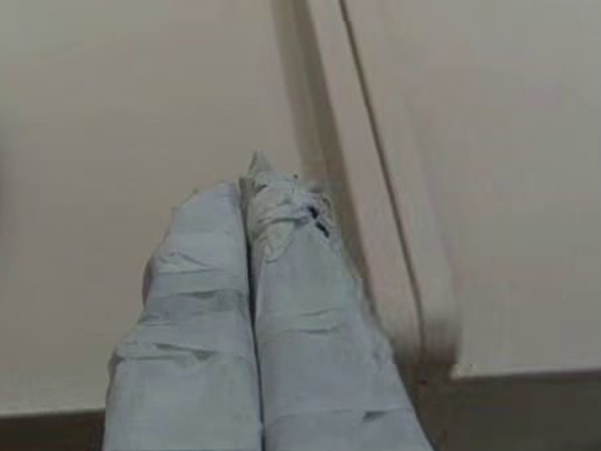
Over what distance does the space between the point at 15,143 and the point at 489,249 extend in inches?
8.26

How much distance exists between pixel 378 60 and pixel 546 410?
164mm

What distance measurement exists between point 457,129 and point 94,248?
0.173 m

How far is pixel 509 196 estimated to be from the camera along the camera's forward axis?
386 millimetres

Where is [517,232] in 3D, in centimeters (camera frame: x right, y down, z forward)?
(8.8, 0.3, 37.6)

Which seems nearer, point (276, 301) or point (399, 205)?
point (276, 301)

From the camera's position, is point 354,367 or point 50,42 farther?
point 50,42

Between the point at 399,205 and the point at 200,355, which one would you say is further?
the point at 399,205

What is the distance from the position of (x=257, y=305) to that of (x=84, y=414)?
0.227 meters

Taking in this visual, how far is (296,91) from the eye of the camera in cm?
41.1

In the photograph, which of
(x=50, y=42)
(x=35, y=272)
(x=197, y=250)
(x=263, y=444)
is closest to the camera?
(x=263, y=444)

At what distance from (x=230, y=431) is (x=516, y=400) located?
0.280m

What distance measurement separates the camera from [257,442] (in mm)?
86

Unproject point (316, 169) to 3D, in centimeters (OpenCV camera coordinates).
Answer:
(0.5, -2.4, 38.7)

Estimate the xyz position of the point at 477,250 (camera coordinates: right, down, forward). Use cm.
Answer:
(7.1, 1.1, 36.8)

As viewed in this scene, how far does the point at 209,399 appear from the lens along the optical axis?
9.0 centimetres

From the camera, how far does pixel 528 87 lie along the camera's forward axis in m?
0.426

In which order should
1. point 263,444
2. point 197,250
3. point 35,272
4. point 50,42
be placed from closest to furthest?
point 263,444
point 197,250
point 35,272
point 50,42

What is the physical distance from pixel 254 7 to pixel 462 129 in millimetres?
121

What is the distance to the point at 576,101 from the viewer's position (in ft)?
1.390

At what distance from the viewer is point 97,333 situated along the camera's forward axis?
328 mm

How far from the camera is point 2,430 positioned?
310 millimetres

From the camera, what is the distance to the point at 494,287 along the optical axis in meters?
0.358
